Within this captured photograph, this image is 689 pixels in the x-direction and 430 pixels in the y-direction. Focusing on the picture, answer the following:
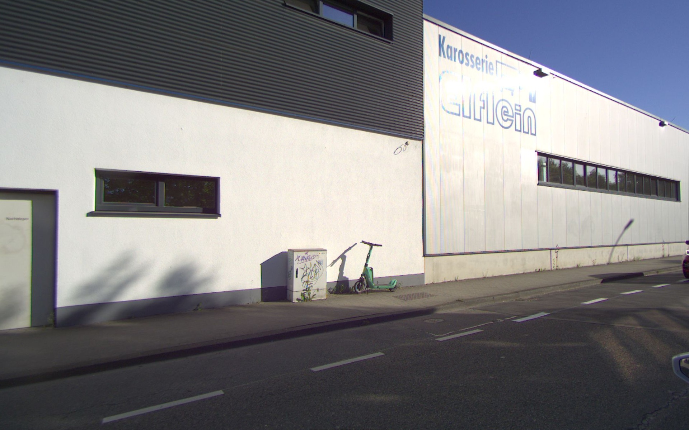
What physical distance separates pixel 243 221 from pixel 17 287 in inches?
140

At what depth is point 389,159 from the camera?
9282mm

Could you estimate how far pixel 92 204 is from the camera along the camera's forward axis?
5.97m

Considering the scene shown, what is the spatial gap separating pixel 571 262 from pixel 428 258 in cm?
803

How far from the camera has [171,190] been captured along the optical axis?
950 cm

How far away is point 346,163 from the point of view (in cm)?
854

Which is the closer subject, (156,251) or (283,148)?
(156,251)

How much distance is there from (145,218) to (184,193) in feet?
11.9

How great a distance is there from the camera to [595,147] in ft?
50.8

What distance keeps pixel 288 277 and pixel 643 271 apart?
532 inches

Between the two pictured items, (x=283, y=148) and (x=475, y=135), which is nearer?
(x=283, y=148)

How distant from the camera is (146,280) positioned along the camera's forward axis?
6189 mm

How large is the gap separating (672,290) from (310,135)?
9106 millimetres

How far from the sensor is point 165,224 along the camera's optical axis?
21.0 feet

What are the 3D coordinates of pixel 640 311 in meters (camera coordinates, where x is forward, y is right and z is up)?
(6.15, 5.10, -1.58)

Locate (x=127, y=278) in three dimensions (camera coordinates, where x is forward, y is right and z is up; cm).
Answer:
(608, -377, -100)

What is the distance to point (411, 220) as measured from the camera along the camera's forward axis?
9636 millimetres

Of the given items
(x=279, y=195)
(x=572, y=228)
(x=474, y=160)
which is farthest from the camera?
(x=572, y=228)

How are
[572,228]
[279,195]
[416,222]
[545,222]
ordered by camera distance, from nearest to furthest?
[279,195], [416,222], [545,222], [572,228]

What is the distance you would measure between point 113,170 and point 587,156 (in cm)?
1699

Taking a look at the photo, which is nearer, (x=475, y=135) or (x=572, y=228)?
(x=475, y=135)

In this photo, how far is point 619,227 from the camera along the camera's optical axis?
55.1 feet

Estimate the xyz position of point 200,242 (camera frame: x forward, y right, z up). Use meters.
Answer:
(6.70, -2.79, -0.46)
